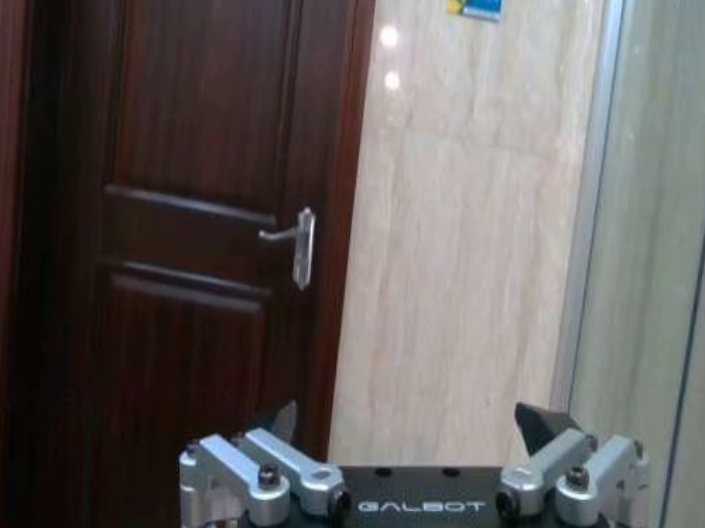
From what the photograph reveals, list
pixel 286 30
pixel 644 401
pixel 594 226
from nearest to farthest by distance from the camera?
1. pixel 644 401
2. pixel 594 226
3. pixel 286 30

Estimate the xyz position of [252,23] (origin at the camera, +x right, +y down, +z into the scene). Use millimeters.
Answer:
(-248, -451, 1156)

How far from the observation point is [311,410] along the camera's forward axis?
1.061 m

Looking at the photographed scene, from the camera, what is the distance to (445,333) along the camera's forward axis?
1.062 metres

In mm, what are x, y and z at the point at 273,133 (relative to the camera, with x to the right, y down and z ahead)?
(-196, -247, 1163)

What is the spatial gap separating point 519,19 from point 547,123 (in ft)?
0.627

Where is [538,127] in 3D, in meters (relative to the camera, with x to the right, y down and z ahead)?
(0.434, -0.238, 1.030)

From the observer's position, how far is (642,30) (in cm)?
95.0

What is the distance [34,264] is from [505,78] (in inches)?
46.21

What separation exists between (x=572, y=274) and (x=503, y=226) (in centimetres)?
17.9

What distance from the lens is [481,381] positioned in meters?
1.063

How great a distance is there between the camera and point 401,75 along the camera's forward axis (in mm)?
1042

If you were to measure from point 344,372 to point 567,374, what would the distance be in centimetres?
51.6

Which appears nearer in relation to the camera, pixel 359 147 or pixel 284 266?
pixel 359 147

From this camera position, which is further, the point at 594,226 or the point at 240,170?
the point at 240,170

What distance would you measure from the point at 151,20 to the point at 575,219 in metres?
1.097

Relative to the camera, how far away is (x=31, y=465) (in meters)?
1.220

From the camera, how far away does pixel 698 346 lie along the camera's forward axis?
2.098ft

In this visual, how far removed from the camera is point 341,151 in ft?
3.399

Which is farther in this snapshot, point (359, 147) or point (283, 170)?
point (283, 170)

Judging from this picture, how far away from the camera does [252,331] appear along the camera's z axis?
1188mm

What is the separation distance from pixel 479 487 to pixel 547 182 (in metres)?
1.007

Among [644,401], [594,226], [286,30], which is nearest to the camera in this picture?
[644,401]
